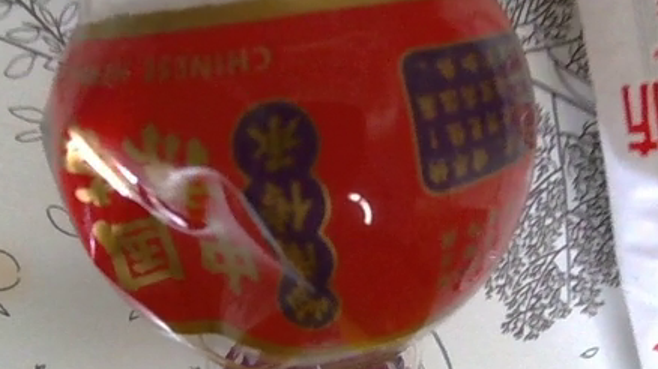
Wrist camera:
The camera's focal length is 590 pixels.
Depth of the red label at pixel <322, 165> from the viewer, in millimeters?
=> approx. 56 mm
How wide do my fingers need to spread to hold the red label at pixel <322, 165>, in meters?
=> approx. 0.033 m
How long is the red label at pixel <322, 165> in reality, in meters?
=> approx. 0.052 m
